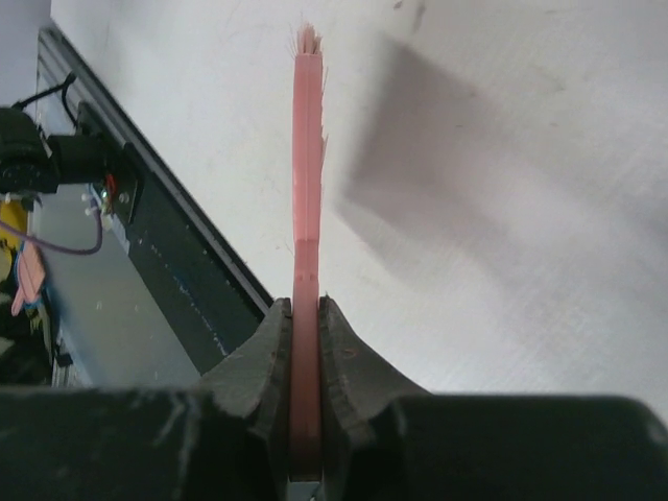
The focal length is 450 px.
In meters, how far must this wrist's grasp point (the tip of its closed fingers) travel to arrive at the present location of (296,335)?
0.037

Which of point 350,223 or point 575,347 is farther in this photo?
point 350,223

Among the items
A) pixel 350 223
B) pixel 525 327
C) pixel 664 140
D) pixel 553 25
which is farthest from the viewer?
pixel 350 223

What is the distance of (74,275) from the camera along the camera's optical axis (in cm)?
73.1

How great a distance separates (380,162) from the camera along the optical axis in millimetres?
284

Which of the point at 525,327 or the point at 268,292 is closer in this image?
the point at 525,327

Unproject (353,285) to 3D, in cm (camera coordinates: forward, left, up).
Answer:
(31.5, -1.2, -2.4)

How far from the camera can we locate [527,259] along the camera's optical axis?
23.3 cm

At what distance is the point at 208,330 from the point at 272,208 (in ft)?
0.567

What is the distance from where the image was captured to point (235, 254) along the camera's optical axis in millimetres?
418

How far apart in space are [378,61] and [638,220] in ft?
0.540

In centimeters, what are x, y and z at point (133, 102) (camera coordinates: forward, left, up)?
(50.0, 23.2, 17.0)

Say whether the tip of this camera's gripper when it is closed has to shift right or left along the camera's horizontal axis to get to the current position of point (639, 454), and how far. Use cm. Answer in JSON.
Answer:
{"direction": "right", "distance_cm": 3.2}

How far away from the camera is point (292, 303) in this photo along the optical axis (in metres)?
0.132

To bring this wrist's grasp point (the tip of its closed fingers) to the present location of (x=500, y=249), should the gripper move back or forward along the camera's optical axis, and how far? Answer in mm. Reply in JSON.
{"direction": "forward", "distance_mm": 93}

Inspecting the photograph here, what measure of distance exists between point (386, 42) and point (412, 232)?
114mm

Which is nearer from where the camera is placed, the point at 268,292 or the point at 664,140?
the point at 664,140

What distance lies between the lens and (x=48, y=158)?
0.498 metres

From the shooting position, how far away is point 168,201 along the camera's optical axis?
48.1 cm

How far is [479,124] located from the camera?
0.239 meters

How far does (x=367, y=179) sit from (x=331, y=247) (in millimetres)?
59

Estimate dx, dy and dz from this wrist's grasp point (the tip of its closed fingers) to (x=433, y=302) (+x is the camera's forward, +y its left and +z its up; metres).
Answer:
(0.124, -0.070, -0.014)

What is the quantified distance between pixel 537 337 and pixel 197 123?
0.338m

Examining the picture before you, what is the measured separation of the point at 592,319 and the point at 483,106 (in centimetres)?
11.8

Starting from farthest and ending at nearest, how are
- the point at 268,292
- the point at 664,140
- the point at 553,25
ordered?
the point at 268,292
the point at 553,25
the point at 664,140

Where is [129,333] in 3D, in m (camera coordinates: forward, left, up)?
(0.601, 0.284, -0.114)

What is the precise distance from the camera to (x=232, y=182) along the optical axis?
393 millimetres
